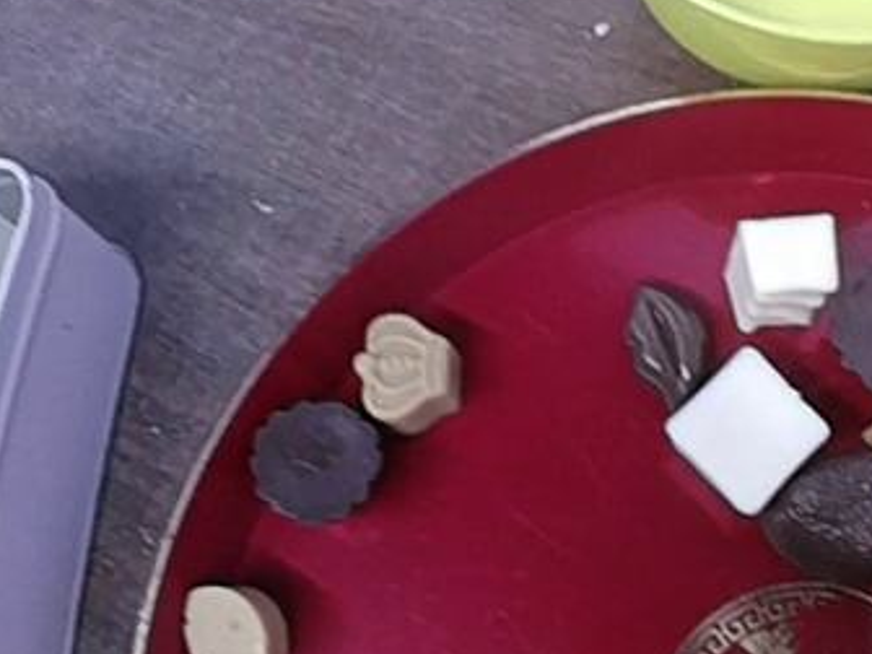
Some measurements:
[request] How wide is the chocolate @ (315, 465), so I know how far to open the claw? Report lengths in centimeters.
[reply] 3.0 centimeters
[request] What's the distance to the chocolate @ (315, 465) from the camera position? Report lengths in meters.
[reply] 0.199 meters
